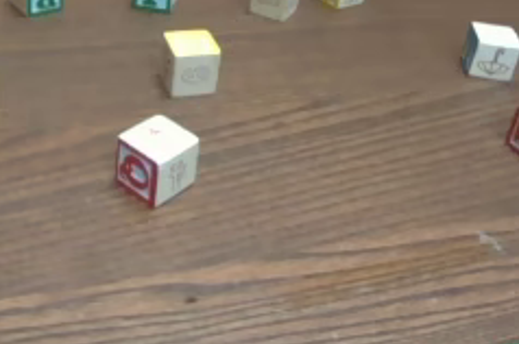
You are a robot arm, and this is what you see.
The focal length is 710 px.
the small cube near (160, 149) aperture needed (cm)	4
